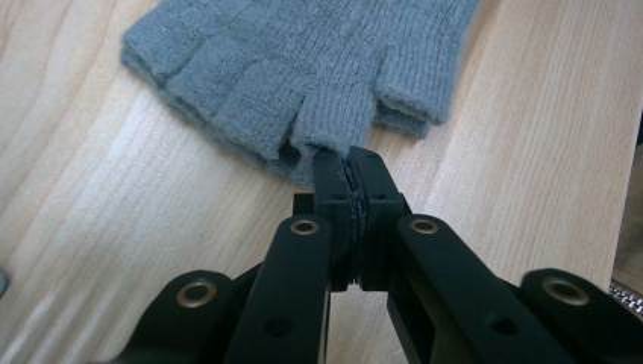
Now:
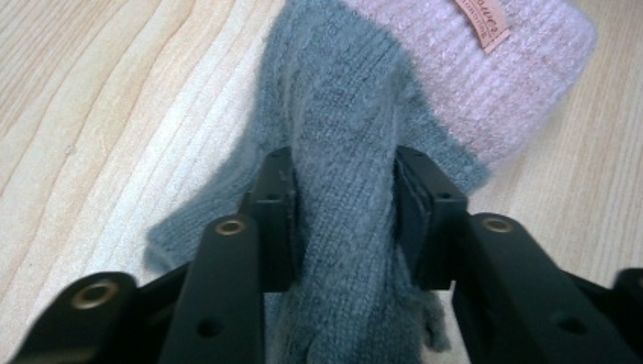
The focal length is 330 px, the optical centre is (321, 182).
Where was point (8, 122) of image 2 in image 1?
out of view
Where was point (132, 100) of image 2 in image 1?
out of view
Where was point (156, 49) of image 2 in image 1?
out of view
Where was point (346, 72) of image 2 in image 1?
out of view
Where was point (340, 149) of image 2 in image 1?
out of view
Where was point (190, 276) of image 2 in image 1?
on the gripper
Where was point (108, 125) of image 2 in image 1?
out of view
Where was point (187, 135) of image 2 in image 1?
out of view
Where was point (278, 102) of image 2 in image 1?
out of view
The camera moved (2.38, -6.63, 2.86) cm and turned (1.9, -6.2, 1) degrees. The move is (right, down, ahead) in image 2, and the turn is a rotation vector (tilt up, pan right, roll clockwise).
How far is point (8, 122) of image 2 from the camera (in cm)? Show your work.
In image 1: out of view, so can't triangulate
Depth by eye ≈ 12.1 cm
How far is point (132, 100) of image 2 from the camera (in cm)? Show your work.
In image 1: out of view, so can't triangulate
Depth by eye ≈ 12.4 cm
